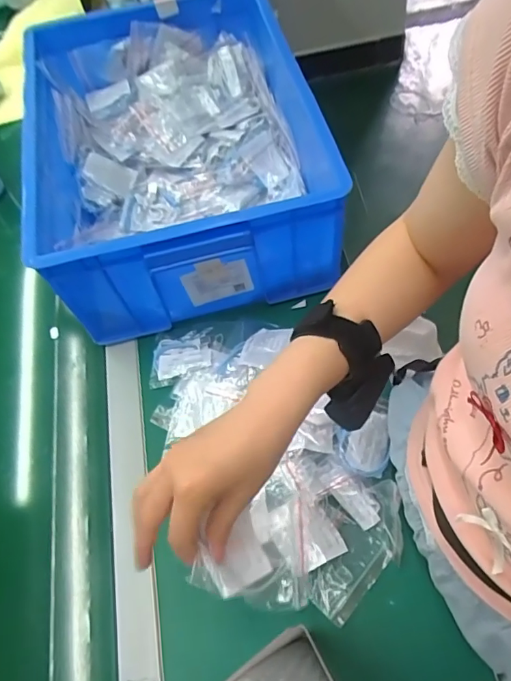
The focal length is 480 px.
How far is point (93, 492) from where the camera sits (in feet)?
1.78

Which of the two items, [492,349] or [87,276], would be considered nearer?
[492,349]

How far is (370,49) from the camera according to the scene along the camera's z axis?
2.23 meters

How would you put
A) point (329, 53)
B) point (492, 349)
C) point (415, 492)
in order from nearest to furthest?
point (492, 349) → point (415, 492) → point (329, 53)

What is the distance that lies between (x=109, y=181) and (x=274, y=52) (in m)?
0.32

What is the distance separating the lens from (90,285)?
552mm

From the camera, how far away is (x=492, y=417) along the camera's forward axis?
0.762 feet

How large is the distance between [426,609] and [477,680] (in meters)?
0.07

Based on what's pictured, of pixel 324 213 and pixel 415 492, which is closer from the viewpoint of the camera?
pixel 415 492

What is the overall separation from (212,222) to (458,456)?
32.6cm

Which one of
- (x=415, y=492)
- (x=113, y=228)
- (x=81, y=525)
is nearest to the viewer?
(x=415, y=492)

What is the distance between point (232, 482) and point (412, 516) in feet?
0.67

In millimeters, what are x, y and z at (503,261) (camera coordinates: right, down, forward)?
(115, -36, 220)

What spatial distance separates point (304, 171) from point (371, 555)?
495 millimetres

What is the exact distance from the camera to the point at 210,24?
2.528 ft

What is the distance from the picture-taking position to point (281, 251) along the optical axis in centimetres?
57.4

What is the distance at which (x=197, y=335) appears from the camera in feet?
2.01

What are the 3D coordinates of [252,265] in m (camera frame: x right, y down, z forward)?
(-0.003, -0.087, 0.585)

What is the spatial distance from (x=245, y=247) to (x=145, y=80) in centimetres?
40.0

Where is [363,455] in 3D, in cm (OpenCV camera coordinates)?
(11.5, 12.3, 49.7)

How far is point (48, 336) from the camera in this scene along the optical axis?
2.231ft

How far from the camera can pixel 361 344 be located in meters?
0.35

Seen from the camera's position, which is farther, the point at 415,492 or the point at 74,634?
the point at 74,634
